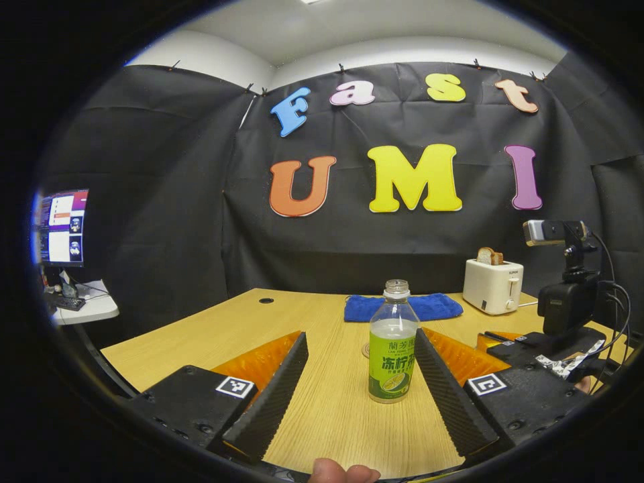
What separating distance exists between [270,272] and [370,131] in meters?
0.773

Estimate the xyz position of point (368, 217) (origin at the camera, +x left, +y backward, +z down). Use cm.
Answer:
(-16.4, -74.3, -10.0)

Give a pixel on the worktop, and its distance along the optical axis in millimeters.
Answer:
(332,402), 216 millimeters

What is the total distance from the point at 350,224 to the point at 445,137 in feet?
1.784

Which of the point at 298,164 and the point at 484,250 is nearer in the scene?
the point at 484,250

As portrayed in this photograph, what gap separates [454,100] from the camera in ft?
1.969

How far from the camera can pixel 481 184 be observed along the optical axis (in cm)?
59.0

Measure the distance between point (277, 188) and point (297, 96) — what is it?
24.69 inches

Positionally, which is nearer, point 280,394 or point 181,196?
point 280,394

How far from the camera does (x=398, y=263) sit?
0.703 metres

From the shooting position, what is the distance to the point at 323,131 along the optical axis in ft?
2.722

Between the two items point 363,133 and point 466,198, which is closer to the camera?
point 466,198

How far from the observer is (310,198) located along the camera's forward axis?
0.822m

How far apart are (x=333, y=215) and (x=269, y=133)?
1.993ft

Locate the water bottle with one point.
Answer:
[392,348]

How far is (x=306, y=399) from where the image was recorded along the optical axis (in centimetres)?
22.6

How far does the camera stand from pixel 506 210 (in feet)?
1.812

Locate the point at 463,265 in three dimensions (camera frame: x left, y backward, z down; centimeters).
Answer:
(-49.0, -62.4, 9.4)

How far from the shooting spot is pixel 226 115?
0.895m
